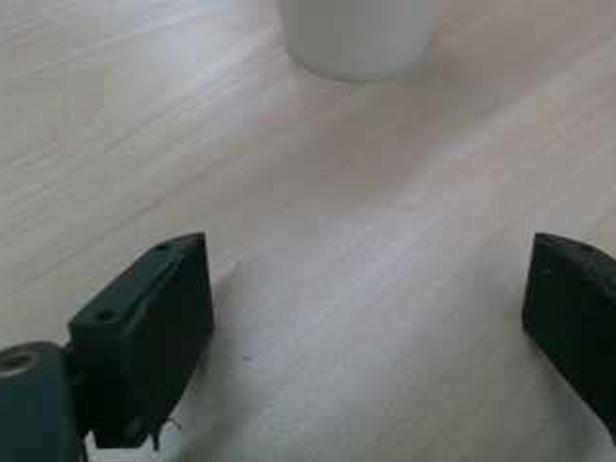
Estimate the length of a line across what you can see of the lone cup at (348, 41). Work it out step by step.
True size ≈ 5.1 cm
Edge pixels: (283, 41), (428, 41)
Size in the image = 428 − 283 = 145 px
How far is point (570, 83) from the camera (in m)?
0.147
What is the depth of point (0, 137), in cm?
13.6
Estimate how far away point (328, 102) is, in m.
0.143
